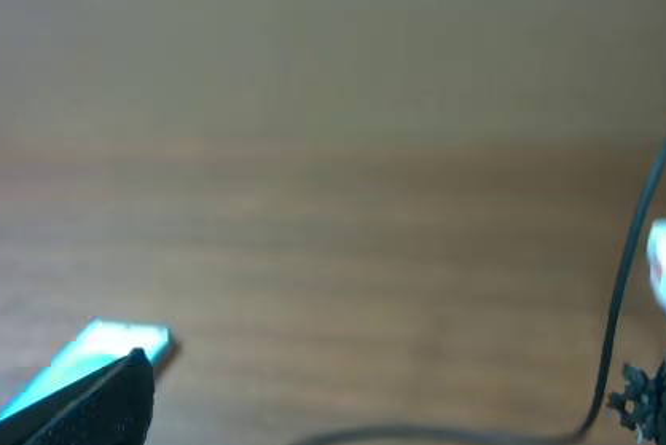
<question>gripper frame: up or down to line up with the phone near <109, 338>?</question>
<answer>down</answer>
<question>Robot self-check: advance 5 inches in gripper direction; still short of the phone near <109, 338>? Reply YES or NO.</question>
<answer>YES</answer>
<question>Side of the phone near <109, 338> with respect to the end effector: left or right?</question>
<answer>left</answer>
